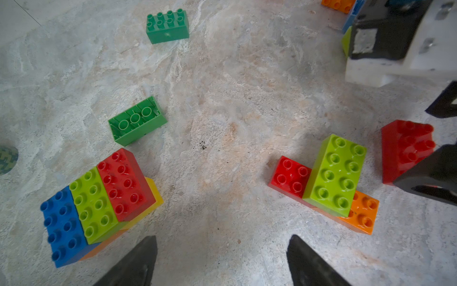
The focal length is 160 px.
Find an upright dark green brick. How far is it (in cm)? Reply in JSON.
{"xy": [167, 25], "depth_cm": 24.3}
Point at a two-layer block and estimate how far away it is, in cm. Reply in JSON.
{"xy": [99, 200], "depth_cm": 15.1}
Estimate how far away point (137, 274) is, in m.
0.073
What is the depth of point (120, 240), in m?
0.177
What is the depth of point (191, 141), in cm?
20.3
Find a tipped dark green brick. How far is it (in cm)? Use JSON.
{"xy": [137, 120], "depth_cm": 20.6}
